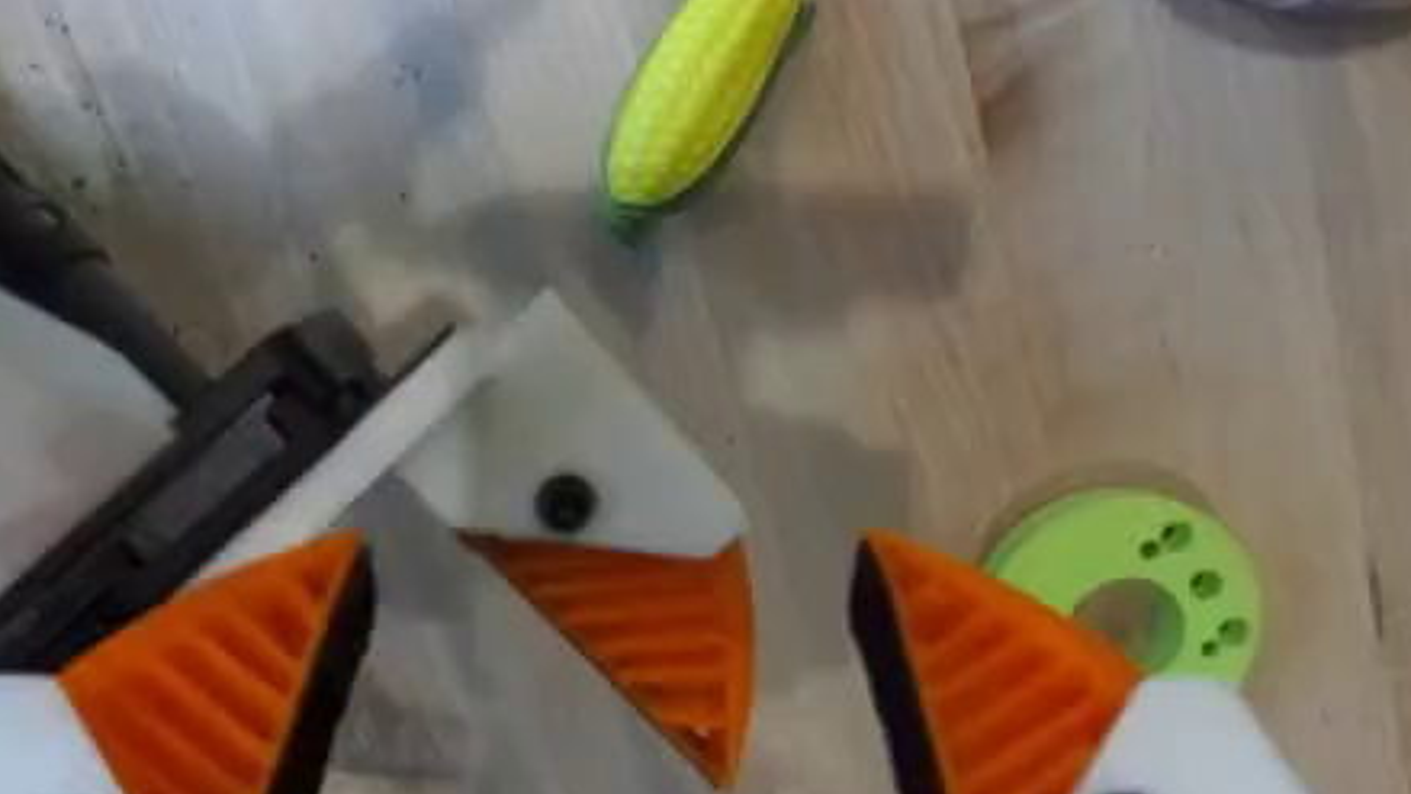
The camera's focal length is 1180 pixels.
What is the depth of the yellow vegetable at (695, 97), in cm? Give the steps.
Physical span ≈ 3.4 cm
Edge pixels: (637, 66), (744, 124)
Apparent span = √((744 − 637)² + (124 − 66)²) = 122 px
Distance from the camera = focal length × physical span / apparent span = 1180 × 3.4 / 122 = 32.9 cm
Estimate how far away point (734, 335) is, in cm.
37.3
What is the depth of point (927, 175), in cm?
36.1
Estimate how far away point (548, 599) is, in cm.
21.5
